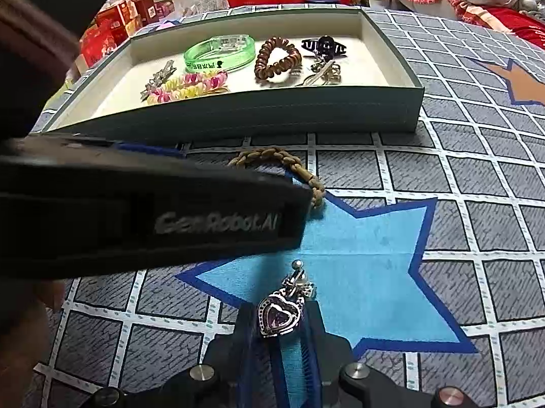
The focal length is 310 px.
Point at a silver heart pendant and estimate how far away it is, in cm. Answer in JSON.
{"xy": [280, 315], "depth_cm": 12.4}
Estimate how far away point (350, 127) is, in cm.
19.3
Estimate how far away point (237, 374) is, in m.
0.08
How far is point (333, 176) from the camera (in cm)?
17.5
